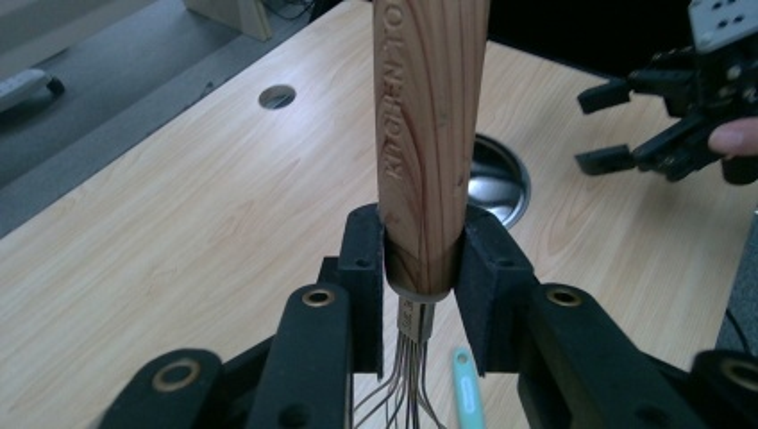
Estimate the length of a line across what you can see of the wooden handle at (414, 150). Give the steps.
True span ≈ 2.0 cm
Endpoints: (378, 150), (471, 150)
Apparent span = 471 - 378 = 93 px
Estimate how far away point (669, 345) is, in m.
0.299
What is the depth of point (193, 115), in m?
0.493
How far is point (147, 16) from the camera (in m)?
1.784
